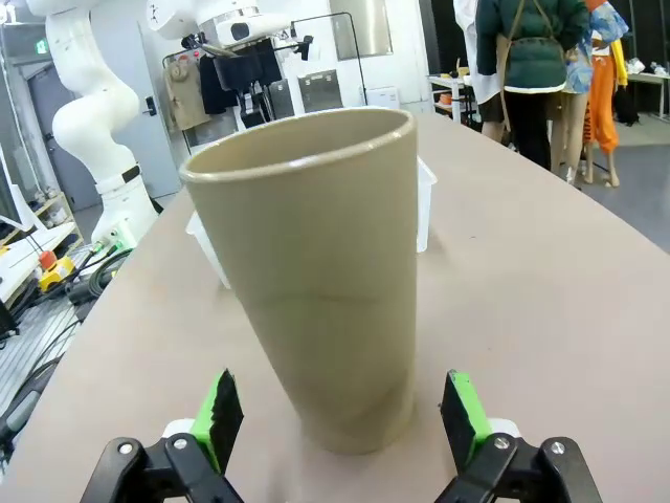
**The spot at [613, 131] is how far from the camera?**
Looks like 1.97m.

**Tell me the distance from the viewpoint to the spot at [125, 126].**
0.76m.

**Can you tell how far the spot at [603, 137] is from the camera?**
Estimated at 2.02m.

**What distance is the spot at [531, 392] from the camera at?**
Approximately 0.20m.

